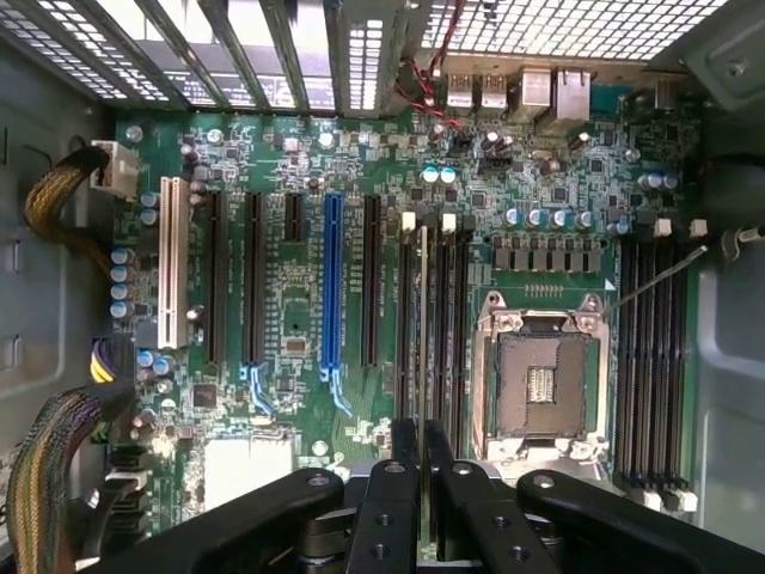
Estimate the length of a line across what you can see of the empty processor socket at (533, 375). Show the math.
True span ≈ 7.7 cm
Edges: (471, 374), (606, 377)
Span in pixels = √((606 - 471)² + (377 - 374)²) = 135 px
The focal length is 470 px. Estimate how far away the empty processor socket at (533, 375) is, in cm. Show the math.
Depth = focal length × true span / span in pixels = 470 × 7.7 / 135 = 26.8 cm
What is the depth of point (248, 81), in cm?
21.1
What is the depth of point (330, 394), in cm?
25.3
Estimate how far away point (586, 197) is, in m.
0.26
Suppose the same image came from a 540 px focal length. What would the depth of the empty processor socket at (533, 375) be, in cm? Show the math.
Depth = focal length × true span / span in pixels = 540 × 7.7 / 135 = 30.8 cm
